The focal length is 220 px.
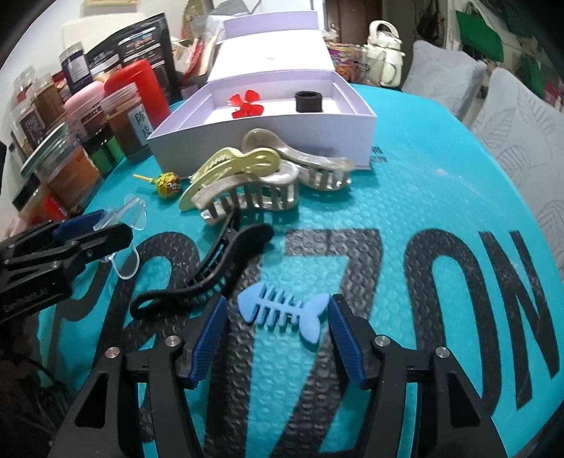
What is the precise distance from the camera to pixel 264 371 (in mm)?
104

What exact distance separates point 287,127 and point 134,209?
138 millimetres

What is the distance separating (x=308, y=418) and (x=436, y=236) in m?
0.158

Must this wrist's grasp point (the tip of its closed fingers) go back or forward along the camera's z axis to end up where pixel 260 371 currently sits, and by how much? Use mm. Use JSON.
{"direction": "back", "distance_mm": 25}

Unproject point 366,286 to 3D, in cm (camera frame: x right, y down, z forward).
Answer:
(5.6, 2.9, 12.7)

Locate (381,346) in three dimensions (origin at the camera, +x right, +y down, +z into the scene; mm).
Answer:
(40, 41, 70)

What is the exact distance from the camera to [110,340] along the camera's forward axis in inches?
4.53

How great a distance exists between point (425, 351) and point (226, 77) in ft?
1.425

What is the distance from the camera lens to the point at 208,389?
0.323 ft

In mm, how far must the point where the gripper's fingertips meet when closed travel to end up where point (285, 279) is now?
14

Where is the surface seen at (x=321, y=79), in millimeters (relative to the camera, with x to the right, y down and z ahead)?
(74, -269, 286)

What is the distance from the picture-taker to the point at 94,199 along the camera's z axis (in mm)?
230

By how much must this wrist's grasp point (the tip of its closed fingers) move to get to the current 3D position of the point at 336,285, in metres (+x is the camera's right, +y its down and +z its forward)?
(0.036, -0.008, 0.001)

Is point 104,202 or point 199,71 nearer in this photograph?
point 104,202

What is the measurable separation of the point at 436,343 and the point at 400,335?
0.028 meters

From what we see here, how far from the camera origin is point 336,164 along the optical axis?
15.3 cm

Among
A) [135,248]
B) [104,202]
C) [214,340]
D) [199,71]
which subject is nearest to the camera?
[214,340]

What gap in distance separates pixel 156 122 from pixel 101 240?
328mm

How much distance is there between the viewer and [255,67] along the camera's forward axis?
0.941 feet

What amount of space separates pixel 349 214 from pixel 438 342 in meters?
0.116

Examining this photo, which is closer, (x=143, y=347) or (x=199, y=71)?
(x=143, y=347)

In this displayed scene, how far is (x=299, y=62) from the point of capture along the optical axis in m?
0.279

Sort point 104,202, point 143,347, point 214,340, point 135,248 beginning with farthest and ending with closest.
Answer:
point 104,202 → point 135,248 → point 143,347 → point 214,340

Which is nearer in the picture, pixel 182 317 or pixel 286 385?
pixel 286 385

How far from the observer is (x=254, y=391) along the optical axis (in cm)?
9.8

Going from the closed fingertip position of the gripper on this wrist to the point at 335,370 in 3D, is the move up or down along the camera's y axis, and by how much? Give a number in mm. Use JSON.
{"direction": "down", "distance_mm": 34}

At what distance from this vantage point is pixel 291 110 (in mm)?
285
